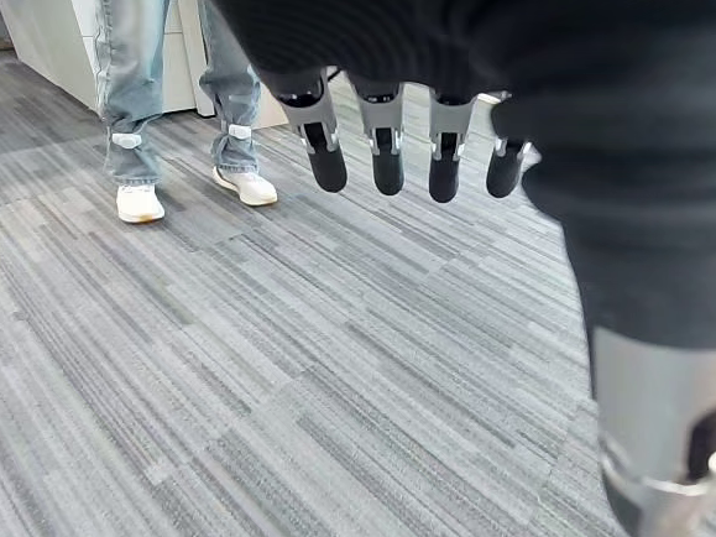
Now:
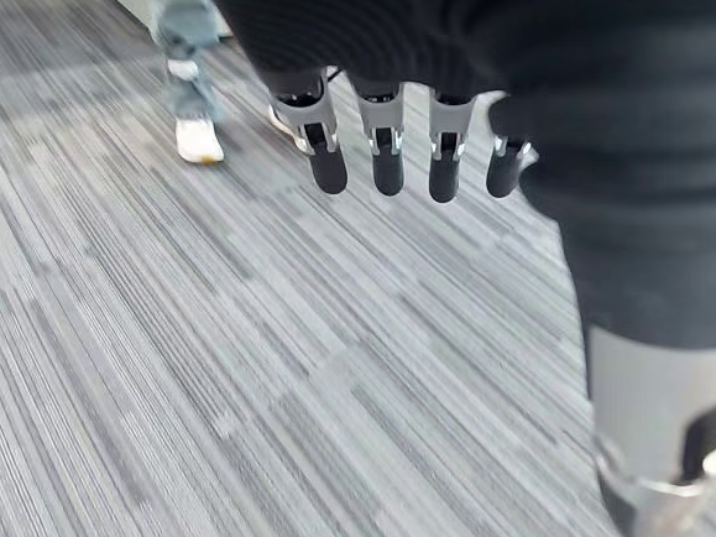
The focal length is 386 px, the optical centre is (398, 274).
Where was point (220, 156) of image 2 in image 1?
[161, 214]
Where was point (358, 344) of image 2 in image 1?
[303, 375]
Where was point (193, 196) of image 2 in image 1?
[132, 253]
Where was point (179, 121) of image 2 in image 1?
[121, 188]
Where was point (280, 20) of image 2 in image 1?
on the gripper
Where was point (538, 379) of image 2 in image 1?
[489, 386]
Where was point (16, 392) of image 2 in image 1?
out of view
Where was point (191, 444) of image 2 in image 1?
[120, 497]
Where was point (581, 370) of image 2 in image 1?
[531, 373]
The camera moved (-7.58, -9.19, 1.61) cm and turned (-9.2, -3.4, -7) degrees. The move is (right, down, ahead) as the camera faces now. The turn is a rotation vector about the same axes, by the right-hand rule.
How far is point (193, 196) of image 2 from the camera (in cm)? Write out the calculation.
Same point in image 1: (132, 253)
Lens distortion: small
Corrected for the turn = (132, 253) rotated by (9.2, 3.4, 7) degrees = (166, 161)
Shift in y = 161 − 196 = -35 px
Pixels from centre = 161 − 274 = -113 px
Depth = (focal length × move down − pixels from centre × move ahead) ÷ shift = (386 × (-9.19) − (-113) × 1.61) ÷ (-35) = (-3547.34 − (-181.93)) ÷ (-35) = -3365.41 ÷ (-35) = 96.2 cm
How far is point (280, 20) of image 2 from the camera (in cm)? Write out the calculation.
Same point in image 1: it moves with the camera, so can't triangulate
Depth by eye ≈ 7.2 cm
